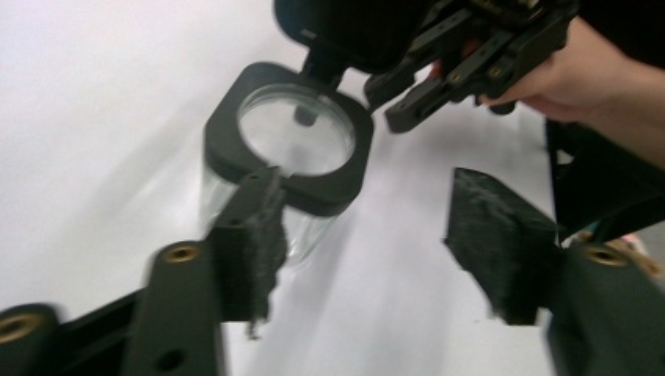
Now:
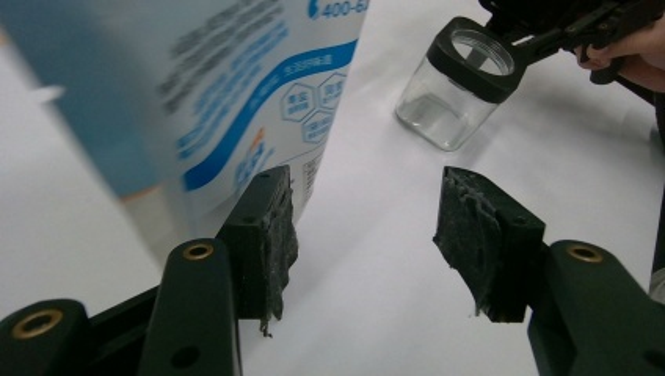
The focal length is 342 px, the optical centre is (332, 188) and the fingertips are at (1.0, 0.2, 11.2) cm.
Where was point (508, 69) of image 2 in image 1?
[350, 141]
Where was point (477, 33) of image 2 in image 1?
[293, 87]
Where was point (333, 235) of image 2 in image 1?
out of view
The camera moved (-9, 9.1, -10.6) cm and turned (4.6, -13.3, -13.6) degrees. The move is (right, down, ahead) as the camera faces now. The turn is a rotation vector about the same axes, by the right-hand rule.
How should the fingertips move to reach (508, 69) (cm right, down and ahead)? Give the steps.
Same point in image 1: (350, 141)
Lens distortion: small
Corrected for the turn = (350, 141) rotated by (-4.6, 13.3, 13.6) degrees = (439, 183)
Parallax in y = 183 − 69 = 114 px
Pixels from centre = 183 − 188 = -5 px
Depth = (focal length × move down − pixels from centre × move ahead) / parallax = (342 × 9.1 − (-5) × (-10.6)) / 114 = (3112.2 − 53) / 114 = 3059.2 / 114 = 26.8 cm
Right of the camera ≈ 14.0 cm
Down from the camera ≈ -9.4 cm
From the fingertips = (right, down, depth) − fingertips = (14.0, -9.4, 26.8) − (1.0, 0.2, 11.2) = (13.0, -9.6, 15.6) cm
Between the fingers? no
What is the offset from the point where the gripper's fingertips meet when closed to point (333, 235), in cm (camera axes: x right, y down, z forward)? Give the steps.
Same point in image 1: out of view, so can't triangulate
Depth ≈ 23.8 cm
Right of the camera = (x − centre x) × depth / focal length = (333 − 332) × 23.8 / 342 = 0.1 cm
Down from the camera = (y − centre y) × depth / focal length = (235 − 188) × 23.8 / 342 = 3.3 cm
From the fingertips = (right, down, depth) − fingertips = (0.1, 3.3, 23.8) − (1.0, 0.2, 11.2) = (-0.9, 3.1, 12.6) cm
Between the fingers? no
